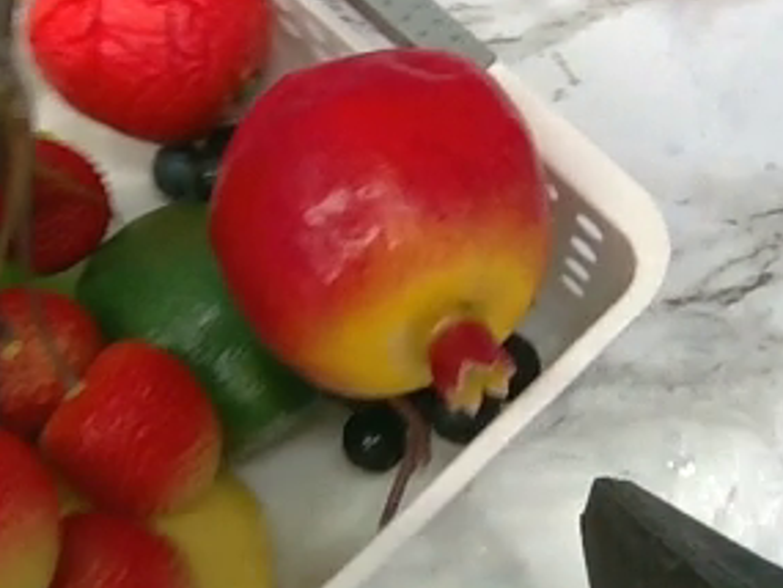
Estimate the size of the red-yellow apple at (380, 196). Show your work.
Physical size: about 7.4 cm
Edge pixels: (380, 50), (380, 397)
Size in the image = 397 - 50 = 347 px
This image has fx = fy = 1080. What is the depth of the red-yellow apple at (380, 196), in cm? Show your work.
Distance from the camera = focal length * physical size / size in the image = 1080 * 7.4 / 347 = 23.0 cm
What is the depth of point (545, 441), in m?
0.316
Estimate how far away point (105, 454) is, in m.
0.232
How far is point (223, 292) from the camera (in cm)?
26.2
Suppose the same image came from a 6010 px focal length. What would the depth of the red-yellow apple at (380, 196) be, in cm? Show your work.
Distance from the camera = focal length * physical size / size in the image = 6010 * 7.4 / 347 = 128.2 cm
